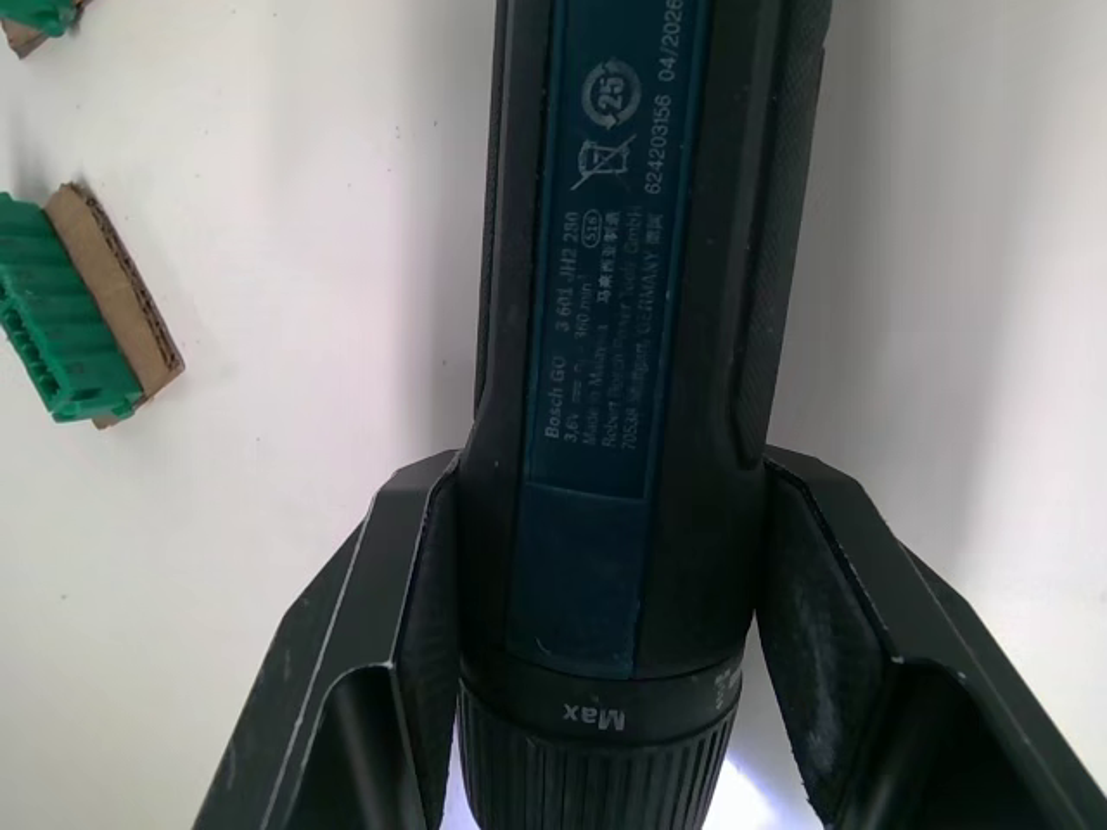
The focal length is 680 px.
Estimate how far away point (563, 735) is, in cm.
8.0
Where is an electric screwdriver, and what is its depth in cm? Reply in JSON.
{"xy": [654, 120], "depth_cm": 6.4}
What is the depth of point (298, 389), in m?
0.127
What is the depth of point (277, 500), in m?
0.134
